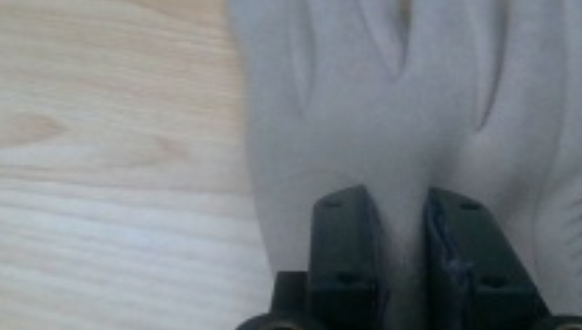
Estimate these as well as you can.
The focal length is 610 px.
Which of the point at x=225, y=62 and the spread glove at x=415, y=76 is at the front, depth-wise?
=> the spread glove at x=415, y=76
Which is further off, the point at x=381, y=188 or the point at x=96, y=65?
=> the point at x=96, y=65
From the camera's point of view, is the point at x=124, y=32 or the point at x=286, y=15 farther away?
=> the point at x=124, y=32
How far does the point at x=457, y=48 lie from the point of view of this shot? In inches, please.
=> approx. 5 in
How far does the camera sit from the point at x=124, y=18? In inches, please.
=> approx. 8 in
